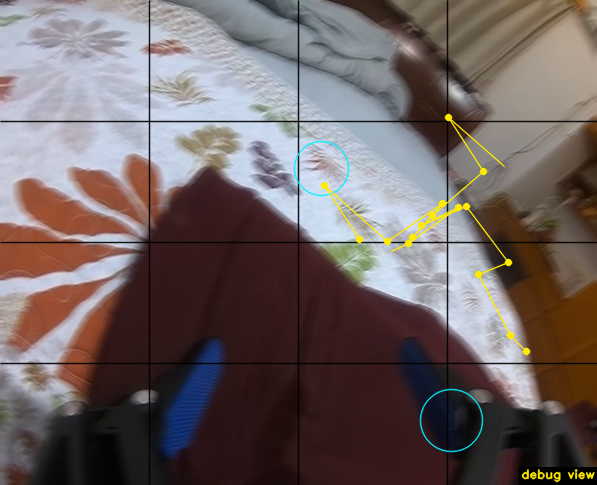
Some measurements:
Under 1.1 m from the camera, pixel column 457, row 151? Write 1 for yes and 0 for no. 0
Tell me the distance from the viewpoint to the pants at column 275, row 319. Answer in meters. About 0.152 m
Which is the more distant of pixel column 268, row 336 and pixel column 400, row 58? Pixel column 400, row 58
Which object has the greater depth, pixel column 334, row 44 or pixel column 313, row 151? Pixel column 334, row 44
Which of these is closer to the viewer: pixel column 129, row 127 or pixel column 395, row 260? Pixel column 129, row 127
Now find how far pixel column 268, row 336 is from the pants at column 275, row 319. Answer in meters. About 0.011 m
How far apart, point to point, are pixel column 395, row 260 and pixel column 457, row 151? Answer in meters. About 2.050 m
